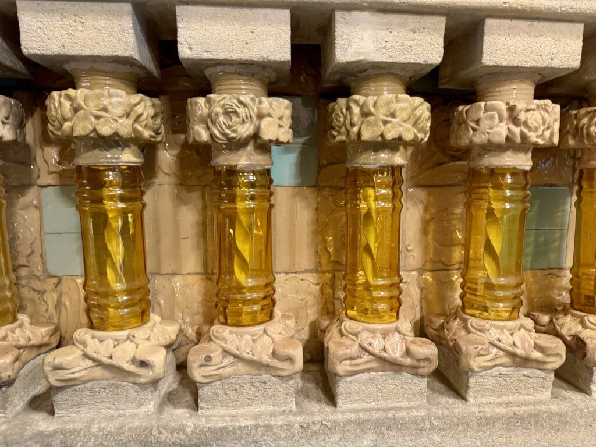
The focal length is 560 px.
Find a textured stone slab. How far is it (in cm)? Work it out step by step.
Position in the image: (114, 395)
Endpoints: (54, 405), (177, 382)
Size in the image = sqrt((177 - 54)^2 + (405 - 382)^2) = 125 px
True size ≈ 19.8 cm
Depth = focal length * true size / size in the image = 560 * 19.8 / 125 = 88.7 cm
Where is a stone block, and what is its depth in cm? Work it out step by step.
Position in the image: (511, 50)
Endpoints: (441, 63), (581, 40)
Size in the image = sqrt((581 - 441)^2 + (63 - 40)^2) = 142 px
True size ≈ 22.1 cm
Depth = focal length * true size / size in the image = 560 * 22.1 / 142 = 87.2 cm
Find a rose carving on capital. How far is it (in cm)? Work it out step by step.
Position in the image: (104, 116)
Endpoints: (47, 110), (162, 119)
Size in the image = sqrt((162 - 47)^2 + (119 - 110)^2) = 115 px
True size ≈ 17.1 cm
Depth = focal length * true size / size in the image = 560 * 17.1 / 115 = 83.3 cm
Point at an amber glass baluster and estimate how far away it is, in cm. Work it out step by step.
Position in the image: (113, 245)
Endpoints: (107, 166), (119, 329)
Size in the image = sqrt((119 - 107)^2 + (329 - 166)^2) = 163 px
True size ≈ 26.5 cm
Depth = focal length * true size / size in the image = 560 * 26.5 / 163 = 91.0 cm
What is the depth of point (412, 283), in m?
1.094
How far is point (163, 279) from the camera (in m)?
1.055
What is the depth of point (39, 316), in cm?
104.6
